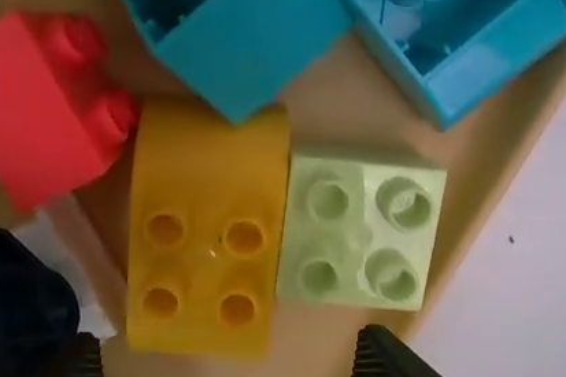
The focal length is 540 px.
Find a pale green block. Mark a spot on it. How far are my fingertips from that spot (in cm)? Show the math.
Where the fingertips would meet: pixel (229, 359), depth: about 9.5 cm
Pale green block: pixel (363, 230), depth: about 11.2 cm
Ahead = object depth - fingertip depth = 11.2 - 9.5 = 1.7 cm
Right of the fingertips: about 2.8 cm
Down from the fingertips: about -2.1 cm
Distance = sqrt(ahead^2 + right^2 + down^2) = sqrt(1.7^2 + 2.8^2 + (-2.1)^2) = 3.9 cm
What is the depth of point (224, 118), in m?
0.11
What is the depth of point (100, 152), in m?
0.10
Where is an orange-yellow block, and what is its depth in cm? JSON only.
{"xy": [200, 263], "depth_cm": 11.3}
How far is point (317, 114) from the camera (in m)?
0.12
